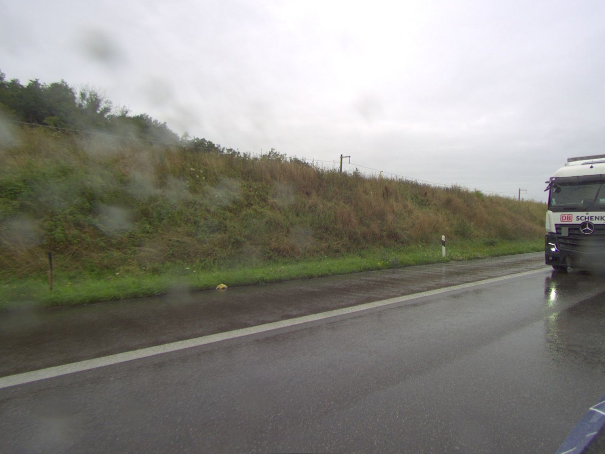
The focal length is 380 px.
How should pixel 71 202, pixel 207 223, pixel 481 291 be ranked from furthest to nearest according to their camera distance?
1. pixel 207 223
2. pixel 71 202
3. pixel 481 291

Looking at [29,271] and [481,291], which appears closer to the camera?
[481,291]

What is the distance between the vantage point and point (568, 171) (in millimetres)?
12423

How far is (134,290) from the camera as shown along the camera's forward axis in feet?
25.7

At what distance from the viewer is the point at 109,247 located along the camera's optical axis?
11.0 metres

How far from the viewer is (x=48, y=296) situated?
6873mm

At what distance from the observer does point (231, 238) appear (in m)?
13.6

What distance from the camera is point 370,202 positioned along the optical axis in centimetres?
2114

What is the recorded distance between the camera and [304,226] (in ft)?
53.5

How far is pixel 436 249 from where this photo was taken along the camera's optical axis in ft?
56.1

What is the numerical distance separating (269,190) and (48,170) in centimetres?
878

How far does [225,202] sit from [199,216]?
166cm

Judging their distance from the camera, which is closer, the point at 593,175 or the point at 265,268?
the point at 265,268

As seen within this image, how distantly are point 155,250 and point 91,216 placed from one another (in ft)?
6.70

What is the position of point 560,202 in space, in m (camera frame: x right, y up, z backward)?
(8.39, 0.77, -12.24)

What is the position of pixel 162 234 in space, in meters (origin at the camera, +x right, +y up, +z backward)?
(-4.59, -0.24, -12.25)

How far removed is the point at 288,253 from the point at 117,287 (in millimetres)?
7480

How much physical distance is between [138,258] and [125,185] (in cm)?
416

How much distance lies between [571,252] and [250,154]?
15.5 meters

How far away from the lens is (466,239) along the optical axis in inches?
931

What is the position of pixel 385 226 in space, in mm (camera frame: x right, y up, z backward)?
(4254, 26, -19288)

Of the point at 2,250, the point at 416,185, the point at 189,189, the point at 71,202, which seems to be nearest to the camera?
the point at 2,250

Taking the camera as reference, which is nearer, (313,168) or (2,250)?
(2,250)
